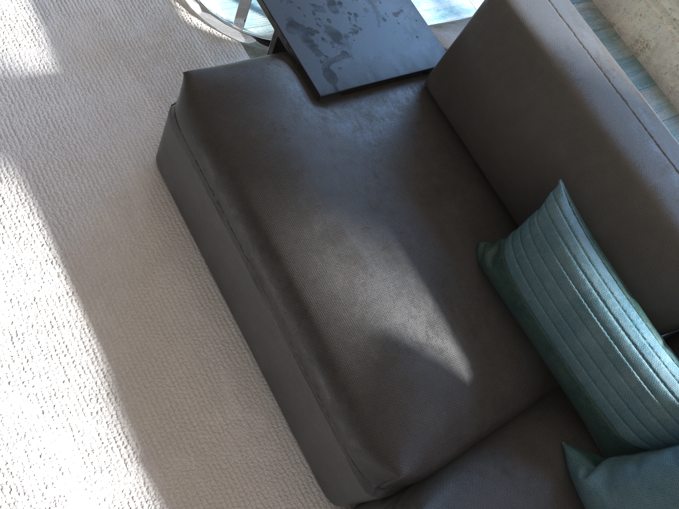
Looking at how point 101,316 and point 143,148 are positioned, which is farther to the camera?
point 143,148

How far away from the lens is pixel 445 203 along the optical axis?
1.33m

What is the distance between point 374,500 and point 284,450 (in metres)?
0.23

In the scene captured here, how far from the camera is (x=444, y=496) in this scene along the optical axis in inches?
42.2

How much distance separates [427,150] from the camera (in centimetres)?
139

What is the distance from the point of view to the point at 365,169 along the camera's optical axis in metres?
1.28

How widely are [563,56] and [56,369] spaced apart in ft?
4.09

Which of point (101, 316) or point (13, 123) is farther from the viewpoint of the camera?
point (13, 123)

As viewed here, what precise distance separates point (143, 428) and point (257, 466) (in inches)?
10.4

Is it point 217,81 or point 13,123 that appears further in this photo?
point 13,123

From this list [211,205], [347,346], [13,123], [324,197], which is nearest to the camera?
[347,346]

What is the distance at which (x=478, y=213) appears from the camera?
4.46ft

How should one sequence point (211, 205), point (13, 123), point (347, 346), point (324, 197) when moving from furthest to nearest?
point (13, 123) → point (211, 205) → point (324, 197) → point (347, 346)

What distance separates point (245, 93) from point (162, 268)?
1.55 ft

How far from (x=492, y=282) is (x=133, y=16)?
129cm

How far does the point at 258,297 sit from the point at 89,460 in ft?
1.57

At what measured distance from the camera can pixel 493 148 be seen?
1.33 meters

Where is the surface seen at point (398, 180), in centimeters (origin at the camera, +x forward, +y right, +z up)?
(130, 13, 16)

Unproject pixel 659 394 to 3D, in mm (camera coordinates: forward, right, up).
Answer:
(1057, 575, -251)

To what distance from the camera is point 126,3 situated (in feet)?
5.72

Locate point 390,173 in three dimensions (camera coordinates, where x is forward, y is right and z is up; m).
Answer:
(1.31, 0.11, 0.18)

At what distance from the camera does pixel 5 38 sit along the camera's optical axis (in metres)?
1.55

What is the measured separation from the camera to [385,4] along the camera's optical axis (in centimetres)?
153
